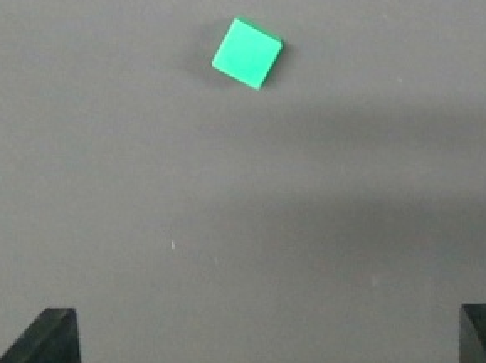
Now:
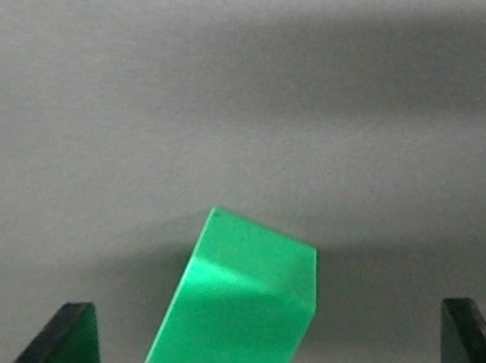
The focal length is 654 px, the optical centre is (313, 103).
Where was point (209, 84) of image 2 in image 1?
out of view
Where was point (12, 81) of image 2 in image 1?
out of view
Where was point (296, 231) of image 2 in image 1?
[275, 27]
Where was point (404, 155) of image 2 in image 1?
out of view
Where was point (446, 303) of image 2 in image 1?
on the gripper
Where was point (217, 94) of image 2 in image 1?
out of view
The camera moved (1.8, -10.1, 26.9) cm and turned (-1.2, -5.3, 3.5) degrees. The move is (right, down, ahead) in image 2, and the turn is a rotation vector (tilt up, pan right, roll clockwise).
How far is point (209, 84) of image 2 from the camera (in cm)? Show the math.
Same point in image 1: out of view, so can't triangulate
Depth ~ 18.6 cm
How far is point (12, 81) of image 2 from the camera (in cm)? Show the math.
Same point in image 1: out of view, so can't triangulate
Depth ~ 18.6 cm
